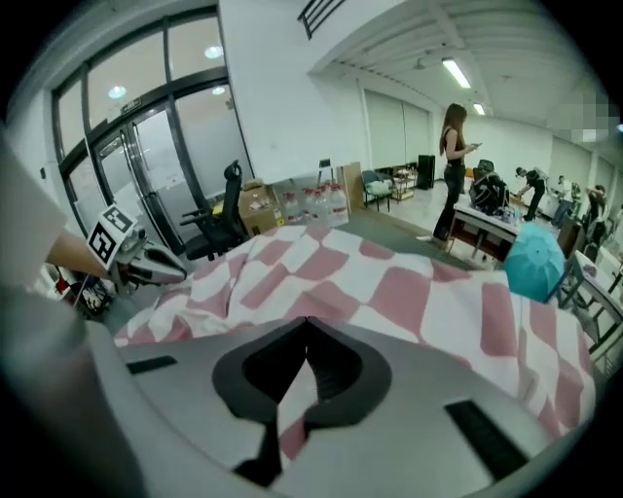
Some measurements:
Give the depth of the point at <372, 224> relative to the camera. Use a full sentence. The estimated depth of the point at <372, 224> from the camera is 1.91 m.
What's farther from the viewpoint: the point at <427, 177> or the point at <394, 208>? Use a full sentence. Of the point at <427, 177> and the point at <394, 208>, the more remote from the camera is the point at <427, 177>.
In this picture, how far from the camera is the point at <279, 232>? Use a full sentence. The point at <279, 232> has a depth from the camera of 0.37 m.
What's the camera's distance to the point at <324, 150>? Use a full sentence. The z-distance from the camera to the point at <324, 150> is 2.27 m.
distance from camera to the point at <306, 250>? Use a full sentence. The point at <306, 250> has a depth from the camera of 0.29 m.
